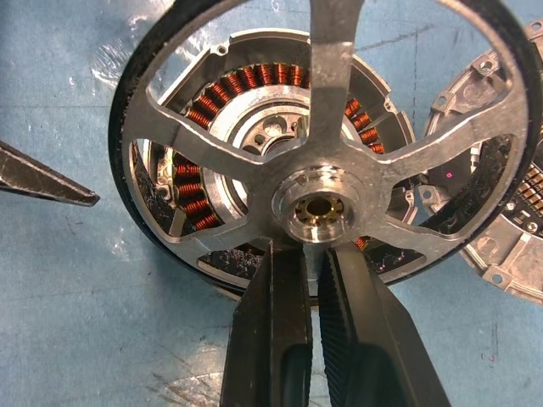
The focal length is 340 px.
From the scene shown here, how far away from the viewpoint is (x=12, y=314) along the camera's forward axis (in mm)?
118

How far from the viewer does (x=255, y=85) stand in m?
0.117

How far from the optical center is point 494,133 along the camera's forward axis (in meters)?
0.069

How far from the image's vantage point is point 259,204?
2.96 inches

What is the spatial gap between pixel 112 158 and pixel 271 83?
0.212 feet

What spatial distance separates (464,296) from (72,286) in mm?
171

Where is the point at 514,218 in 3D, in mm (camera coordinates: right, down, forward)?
(79, 4, 107)

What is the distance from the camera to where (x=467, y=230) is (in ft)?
0.279

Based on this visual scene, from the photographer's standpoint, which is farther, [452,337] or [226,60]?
[452,337]

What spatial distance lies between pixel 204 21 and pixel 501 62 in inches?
2.20

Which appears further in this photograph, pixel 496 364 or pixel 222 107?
pixel 496 364

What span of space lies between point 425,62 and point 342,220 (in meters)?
0.140

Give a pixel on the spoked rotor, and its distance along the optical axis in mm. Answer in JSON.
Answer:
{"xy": [317, 205], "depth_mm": 75}

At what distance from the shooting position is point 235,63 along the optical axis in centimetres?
11.3

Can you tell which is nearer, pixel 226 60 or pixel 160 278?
pixel 226 60

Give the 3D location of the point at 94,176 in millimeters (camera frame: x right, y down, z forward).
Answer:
(-67, -11, 129)

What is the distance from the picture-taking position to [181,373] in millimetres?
130

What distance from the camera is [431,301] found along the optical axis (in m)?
0.155
